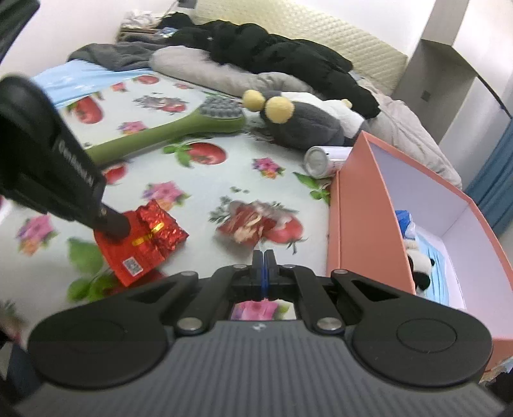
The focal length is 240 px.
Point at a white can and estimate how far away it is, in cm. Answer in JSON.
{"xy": [323, 160], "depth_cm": 40.9}
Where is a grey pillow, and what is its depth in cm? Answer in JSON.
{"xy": [205, 71], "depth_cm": 62.0}
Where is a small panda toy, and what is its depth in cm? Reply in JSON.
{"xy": [421, 269], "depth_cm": 22.8}
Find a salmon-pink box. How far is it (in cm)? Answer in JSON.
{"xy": [362, 225], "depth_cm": 23.1}
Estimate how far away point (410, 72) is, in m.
1.59
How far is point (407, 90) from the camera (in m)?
1.70
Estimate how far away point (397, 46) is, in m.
1.51
